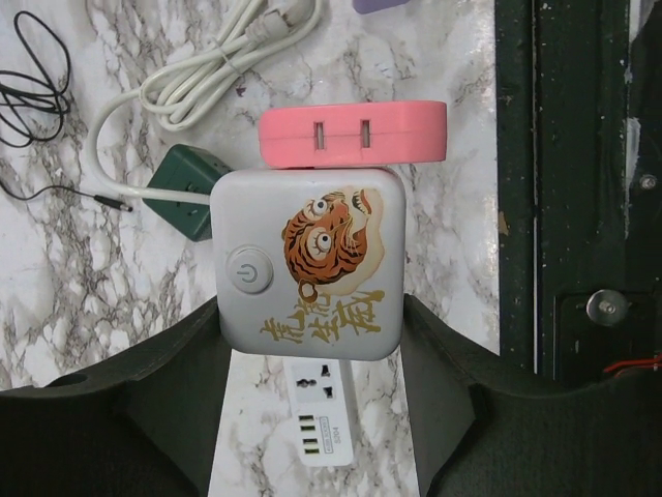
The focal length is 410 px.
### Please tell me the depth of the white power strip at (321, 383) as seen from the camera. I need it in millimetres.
It's 342 mm away.

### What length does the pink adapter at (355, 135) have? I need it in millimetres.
Estimated 54 mm.

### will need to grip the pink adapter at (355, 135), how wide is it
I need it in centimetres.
About 1.7 cm.

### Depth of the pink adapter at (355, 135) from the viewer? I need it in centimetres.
I'd say 11.2 cm.

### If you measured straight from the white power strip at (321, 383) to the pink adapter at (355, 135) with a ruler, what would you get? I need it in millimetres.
The distance is about 271 mm.

